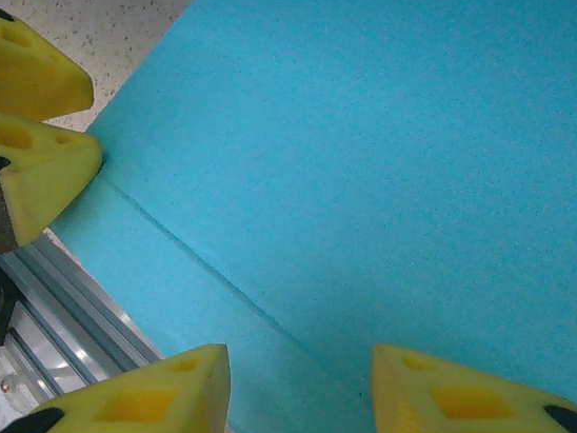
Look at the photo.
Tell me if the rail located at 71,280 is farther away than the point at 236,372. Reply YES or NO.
YES.

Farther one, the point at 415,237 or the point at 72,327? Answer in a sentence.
I'd go with the point at 72,327.

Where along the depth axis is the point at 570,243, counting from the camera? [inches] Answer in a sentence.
The camera is 3.6 inches from the point at 570,243.

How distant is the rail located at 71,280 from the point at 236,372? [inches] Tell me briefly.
Roughly 8.8 inches.

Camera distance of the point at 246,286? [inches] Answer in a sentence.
The camera is 4.6 inches from the point at 246,286.

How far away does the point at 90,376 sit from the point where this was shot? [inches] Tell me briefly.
Maybe 10.7 inches.

